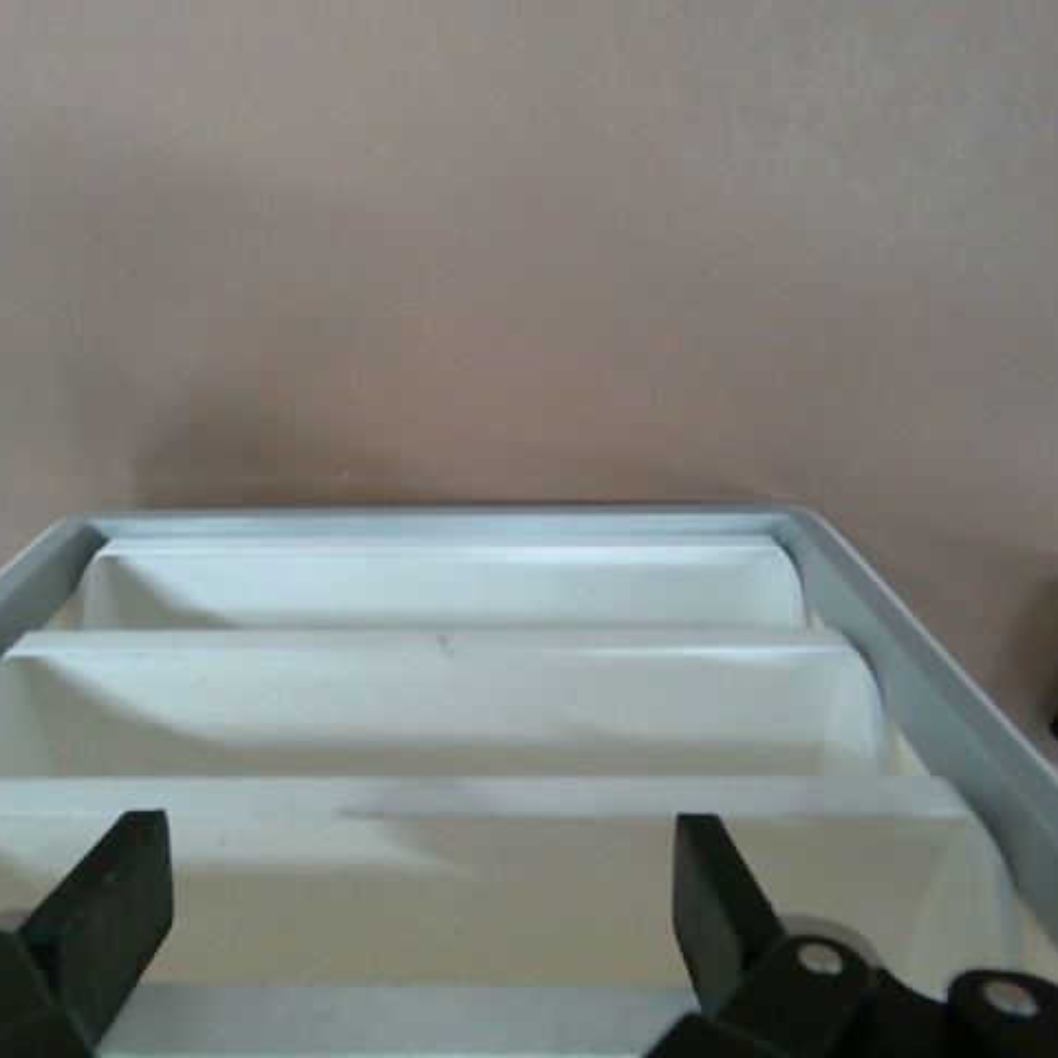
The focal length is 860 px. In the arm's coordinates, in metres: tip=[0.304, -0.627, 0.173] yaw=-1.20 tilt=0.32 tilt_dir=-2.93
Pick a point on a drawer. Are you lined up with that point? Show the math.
Drawer: pixel (426, 871)
Spot straight below the gripper: (425, 861)
Offset right in the image ≈ -0.002 m
Offset up in the image ≈ -0.023 m
Image right, in the arm's axes = (cos(yaw), sin(yaw)) = (cos(-1.20), sin(-1.20)) = (0.362, -0.932)
Image up, in the arm's axes = (-sin(yaw), cos(yaw)) = (0.932, 0.362)
Move = offset right × image right + offset up × image up = -0.002 × (0.362, -0.932) + (-0.023) × (0.932, 0.362) = (-0.022, -0.006) m
Target = tip + move = (0.304, -0.627) + (-0.022, -0.006) = (0.282, -0.633) m
Length of the move = √((-0.022)² + (-0.006)²) = 0.023 m
Lined up (within 0.02 m)? 0.023 ≥ 0.02, so no
